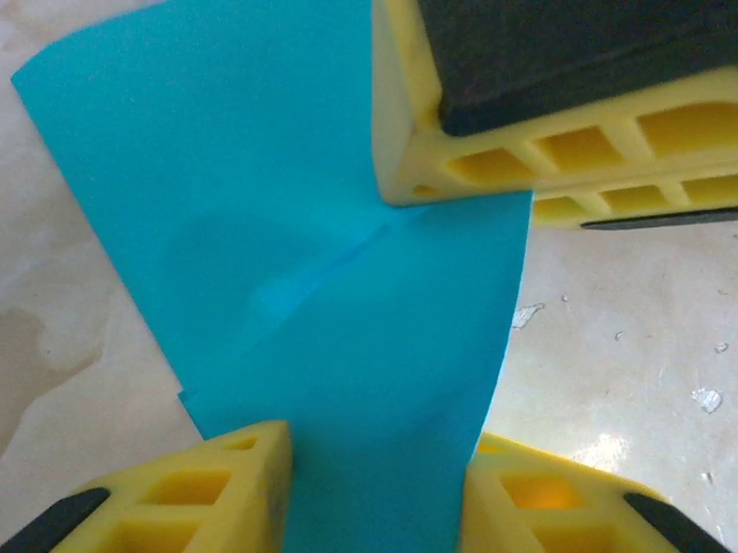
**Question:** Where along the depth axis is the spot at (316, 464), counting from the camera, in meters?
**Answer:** Approximately 0.09 m

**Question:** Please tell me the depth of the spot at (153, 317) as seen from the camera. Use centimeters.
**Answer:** Approximately 11 cm

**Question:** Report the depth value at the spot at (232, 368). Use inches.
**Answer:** Approximately 4 in

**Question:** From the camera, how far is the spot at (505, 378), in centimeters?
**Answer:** Approximately 12 cm

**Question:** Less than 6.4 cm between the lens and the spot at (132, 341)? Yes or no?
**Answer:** No

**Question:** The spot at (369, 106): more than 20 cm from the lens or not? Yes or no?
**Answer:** No

